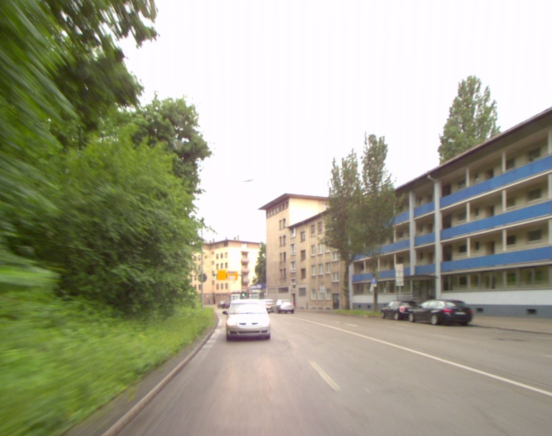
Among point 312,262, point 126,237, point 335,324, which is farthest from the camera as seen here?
point 312,262

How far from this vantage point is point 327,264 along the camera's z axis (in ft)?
179

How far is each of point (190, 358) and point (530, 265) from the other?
23.6 metres

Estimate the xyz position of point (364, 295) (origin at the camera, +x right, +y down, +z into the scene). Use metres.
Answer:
(10.33, 9.16, 47.30)

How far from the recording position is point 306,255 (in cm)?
6042

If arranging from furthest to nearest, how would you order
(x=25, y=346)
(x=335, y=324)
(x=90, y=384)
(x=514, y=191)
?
(x=514, y=191) > (x=335, y=324) > (x=25, y=346) > (x=90, y=384)

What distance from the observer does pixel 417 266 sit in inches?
1479

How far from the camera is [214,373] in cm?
862

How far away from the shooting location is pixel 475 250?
106 ft

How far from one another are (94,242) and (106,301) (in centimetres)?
217

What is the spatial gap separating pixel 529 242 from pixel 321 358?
22835mm

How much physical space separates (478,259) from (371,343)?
19.5m

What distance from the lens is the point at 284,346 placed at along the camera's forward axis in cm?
1332

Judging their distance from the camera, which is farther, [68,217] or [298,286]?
[298,286]

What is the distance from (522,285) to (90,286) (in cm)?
2685

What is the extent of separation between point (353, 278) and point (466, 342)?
36.9m

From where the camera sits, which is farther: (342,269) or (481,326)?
(342,269)

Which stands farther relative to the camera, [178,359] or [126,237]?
[126,237]

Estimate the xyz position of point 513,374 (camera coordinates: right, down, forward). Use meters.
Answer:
(5.09, 3.33, 8.38)

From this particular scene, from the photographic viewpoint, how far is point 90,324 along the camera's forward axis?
35.2ft

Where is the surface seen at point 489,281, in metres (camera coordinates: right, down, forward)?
(15.79, 4.84, 30.44)

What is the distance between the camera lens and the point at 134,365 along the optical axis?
6.22m

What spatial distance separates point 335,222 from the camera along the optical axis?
42.5 metres
